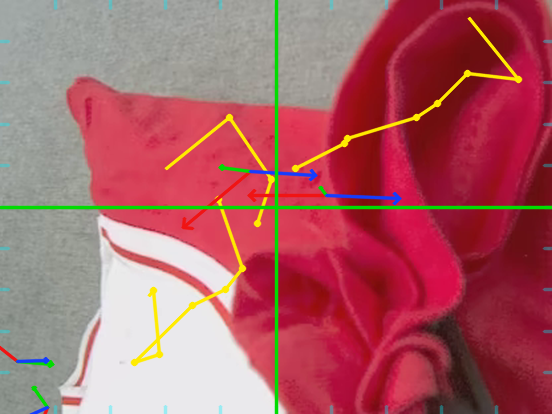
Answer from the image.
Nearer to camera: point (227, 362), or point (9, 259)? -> Point (227, 362)
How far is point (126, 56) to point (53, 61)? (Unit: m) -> 0.073 m
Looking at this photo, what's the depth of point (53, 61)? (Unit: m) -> 0.407 m
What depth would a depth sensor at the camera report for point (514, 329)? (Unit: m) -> 0.128 m
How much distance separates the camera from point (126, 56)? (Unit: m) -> 0.355 m
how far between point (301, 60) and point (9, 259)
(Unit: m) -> 0.197 m
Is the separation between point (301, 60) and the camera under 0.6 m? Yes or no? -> Yes
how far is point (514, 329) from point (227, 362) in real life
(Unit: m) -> 0.117 m
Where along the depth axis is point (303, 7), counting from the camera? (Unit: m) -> 0.280 m
